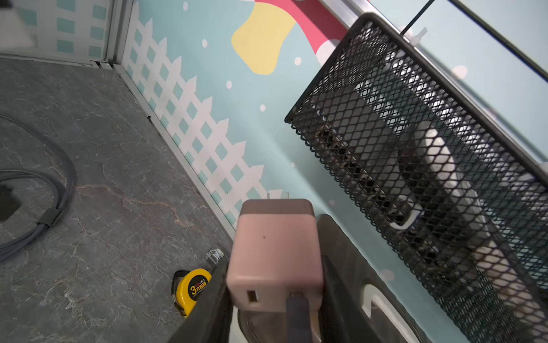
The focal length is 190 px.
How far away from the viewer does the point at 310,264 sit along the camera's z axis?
78 millimetres

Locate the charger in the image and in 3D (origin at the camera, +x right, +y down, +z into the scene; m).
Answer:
[275,243], at (0.003, 0.032, 0.085)

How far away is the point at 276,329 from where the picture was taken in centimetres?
19.8

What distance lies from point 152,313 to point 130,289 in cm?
4.6

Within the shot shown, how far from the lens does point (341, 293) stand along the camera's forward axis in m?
0.070

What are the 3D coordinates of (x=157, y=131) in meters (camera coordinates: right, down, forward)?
(-0.286, -0.083, 0.489)

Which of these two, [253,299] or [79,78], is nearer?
[253,299]

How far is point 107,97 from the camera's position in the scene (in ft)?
1.442

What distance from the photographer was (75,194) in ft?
1.000

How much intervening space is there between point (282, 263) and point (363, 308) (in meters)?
0.228

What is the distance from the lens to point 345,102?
0.131 meters

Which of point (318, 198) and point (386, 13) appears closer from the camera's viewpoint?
point (386, 13)

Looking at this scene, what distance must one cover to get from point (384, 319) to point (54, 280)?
1.396ft

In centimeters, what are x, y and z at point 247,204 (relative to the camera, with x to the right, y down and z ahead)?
(-1.2, 2.0, 10.5)

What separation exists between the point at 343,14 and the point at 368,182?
0.673ft

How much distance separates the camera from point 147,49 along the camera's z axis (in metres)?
0.481

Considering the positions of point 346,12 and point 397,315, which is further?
point 397,315

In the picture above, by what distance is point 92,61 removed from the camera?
1.606 ft
